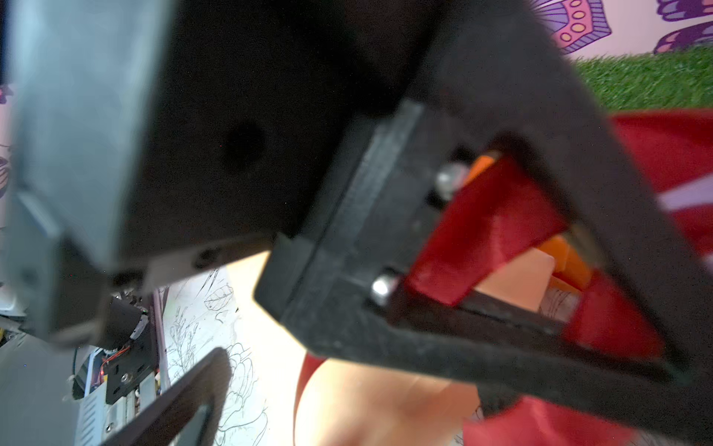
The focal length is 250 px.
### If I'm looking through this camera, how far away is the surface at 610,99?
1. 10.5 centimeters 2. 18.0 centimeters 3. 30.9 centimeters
3

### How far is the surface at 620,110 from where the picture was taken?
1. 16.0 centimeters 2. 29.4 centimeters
2

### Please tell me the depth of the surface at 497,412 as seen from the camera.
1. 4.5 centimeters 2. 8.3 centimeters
2

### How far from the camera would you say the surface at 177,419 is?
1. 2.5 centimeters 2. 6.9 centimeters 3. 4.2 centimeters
2

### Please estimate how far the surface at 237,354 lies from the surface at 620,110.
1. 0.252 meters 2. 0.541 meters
2

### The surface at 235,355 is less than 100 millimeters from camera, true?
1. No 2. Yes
1

